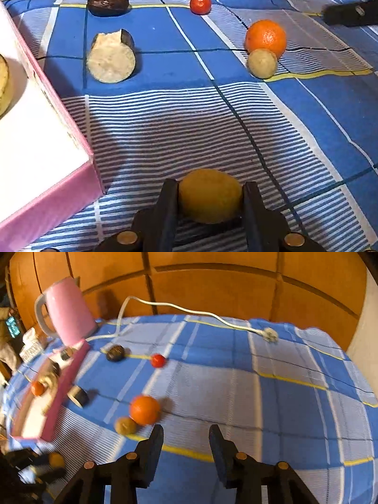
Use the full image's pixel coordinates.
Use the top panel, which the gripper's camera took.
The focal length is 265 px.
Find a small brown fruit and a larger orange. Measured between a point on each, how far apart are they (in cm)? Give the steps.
Small brown fruit: pixel (263, 64), depth ≈ 20.3 cm
Larger orange: pixel (266, 38), depth ≈ 21.6 cm
Offset across the image ≈ 2.7 cm
Depth offset = 21.6 - 20.3 = 1.3 cm
Distance = √(offset across the image² + depth offset²) = √(2.7² + 1.3²) = 3.0 cm
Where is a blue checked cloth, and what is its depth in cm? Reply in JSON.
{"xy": [362, 120], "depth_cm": 19.7}
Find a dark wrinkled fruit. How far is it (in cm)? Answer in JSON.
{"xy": [108, 1], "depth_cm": 24.1}
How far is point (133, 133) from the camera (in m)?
0.15
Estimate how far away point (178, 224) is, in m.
0.11
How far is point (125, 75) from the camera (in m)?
0.18
